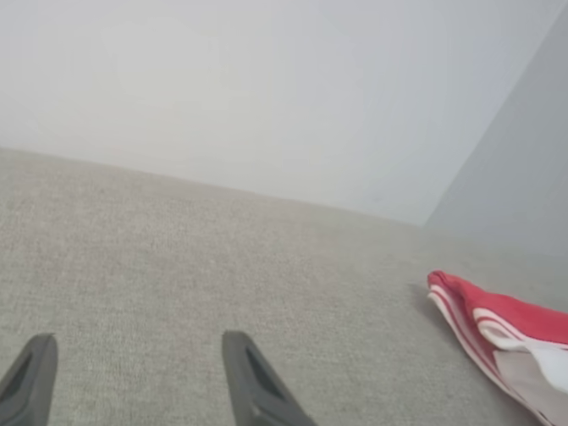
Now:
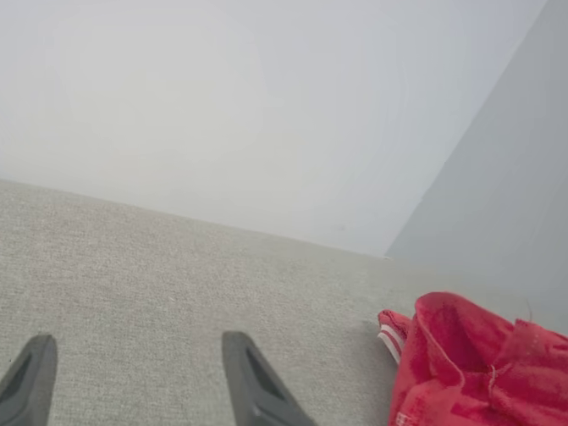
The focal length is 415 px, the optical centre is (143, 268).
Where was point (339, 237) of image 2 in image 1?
[377, 208]
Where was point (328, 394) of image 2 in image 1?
[376, 353]
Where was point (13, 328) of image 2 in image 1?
[59, 288]
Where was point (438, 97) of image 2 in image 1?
[483, 57]
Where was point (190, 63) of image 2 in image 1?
[221, 28]
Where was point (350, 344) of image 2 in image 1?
[396, 306]
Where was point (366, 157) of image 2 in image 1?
[406, 122]
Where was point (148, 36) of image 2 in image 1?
[178, 3]
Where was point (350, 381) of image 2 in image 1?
[399, 341]
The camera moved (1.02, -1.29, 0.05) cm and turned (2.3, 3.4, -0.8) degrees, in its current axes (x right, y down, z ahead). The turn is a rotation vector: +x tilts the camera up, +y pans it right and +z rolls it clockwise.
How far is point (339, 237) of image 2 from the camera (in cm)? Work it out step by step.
In image 1: (377, 208)
Lens distortion: small
With the camera's turn undone = (377, 208) rotated by (-2.3, -3.4, 0.8) degrees = (345, 229)
Parallax in y = 229 - 237 = -8 px, too small to triangulate
Depth by eye ≈ 69.5 cm
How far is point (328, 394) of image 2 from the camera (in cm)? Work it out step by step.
In image 1: (376, 353)
Lens distortion: small
With the camera's turn undone = (376, 353) rotated by (-2.3, -3.4, 0.8) degrees = (345, 371)
Parallax in y = 371 - 394 = -23 px
Pixels from centre = 371 - 268 = 103 px
Depth = (focal length · move down - pixels from centre · move ahead) / parallax = (415 · (-1.29) - 103 · 0.05) / (-23) = (-535.35 - 5.15) / (-23) = -540.5 / (-23) = 23.5 cm
